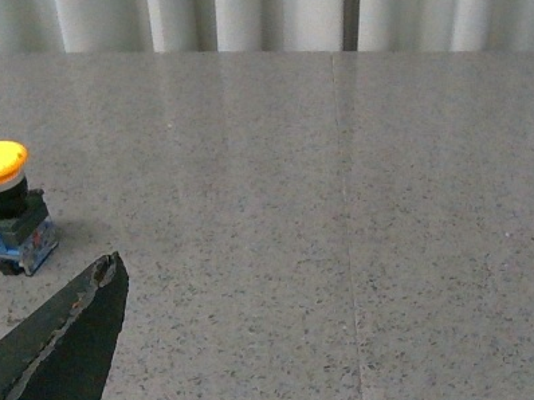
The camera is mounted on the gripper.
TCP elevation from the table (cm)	16.5
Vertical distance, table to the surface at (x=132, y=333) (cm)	0.0
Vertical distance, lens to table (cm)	23.5
